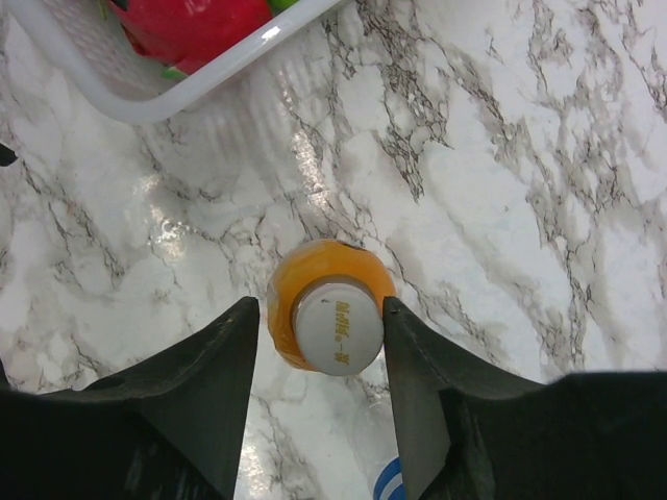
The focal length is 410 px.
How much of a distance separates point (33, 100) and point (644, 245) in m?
0.552

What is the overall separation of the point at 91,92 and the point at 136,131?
0.105 m

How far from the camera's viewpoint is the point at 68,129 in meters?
0.341

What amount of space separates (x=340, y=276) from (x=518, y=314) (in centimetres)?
25.4

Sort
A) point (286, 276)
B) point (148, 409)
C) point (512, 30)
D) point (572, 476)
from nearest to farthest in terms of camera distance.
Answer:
point (572, 476), point (148, 409), point (286, 276), point (512, 30)

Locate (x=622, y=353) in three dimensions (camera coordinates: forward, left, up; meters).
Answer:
(0.371, -0.263, -0.093)

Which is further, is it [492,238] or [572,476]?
[492,238]

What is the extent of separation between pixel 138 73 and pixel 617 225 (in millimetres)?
427

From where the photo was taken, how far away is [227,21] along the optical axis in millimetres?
270

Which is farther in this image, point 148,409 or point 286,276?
point 286,276

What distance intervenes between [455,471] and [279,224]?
301 millimetres

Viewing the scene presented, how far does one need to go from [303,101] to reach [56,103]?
208 mm

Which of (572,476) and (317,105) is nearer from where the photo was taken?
(572,476)

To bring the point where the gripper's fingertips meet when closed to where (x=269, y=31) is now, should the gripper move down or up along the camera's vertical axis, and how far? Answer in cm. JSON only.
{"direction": "up", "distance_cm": 15.3}

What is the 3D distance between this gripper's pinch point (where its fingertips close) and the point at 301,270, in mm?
32

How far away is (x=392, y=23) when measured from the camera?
0.357 metres

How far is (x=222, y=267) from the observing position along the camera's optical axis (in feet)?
1.144

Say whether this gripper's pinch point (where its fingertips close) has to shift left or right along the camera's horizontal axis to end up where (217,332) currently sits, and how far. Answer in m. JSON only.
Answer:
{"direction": "left", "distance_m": 0.025}

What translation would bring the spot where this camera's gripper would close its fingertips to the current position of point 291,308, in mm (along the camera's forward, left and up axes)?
(19, 12, -4)

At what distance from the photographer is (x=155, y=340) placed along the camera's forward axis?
345 millimetres

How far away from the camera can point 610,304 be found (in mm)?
370

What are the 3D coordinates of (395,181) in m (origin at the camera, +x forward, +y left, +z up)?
(0.358, -0.052, 0.061)

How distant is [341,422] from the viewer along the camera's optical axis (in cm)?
35.5

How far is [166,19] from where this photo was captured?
0.263 metres

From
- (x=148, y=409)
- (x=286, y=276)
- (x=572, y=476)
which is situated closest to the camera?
(x=572, y=476)

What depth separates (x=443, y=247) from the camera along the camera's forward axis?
36.0 cm

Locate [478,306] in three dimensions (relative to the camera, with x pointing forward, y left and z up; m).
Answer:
(0.362, -0.127, -0.048)
